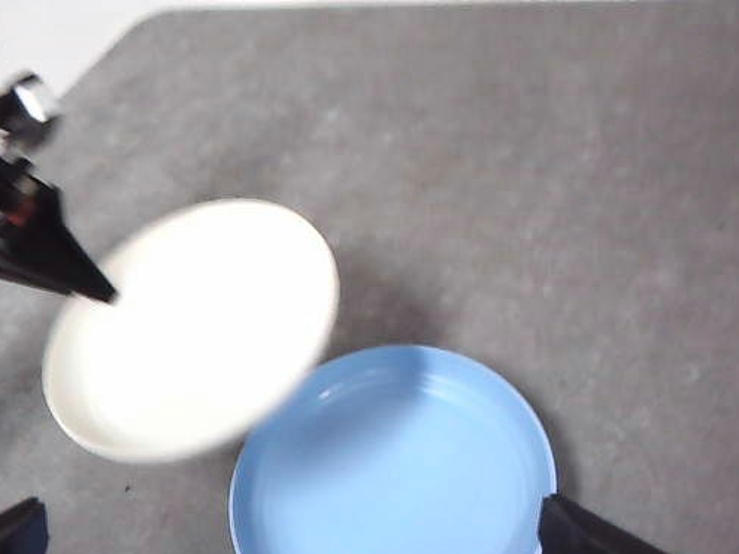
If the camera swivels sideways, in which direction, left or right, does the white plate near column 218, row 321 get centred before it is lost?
left

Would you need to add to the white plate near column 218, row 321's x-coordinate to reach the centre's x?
yes

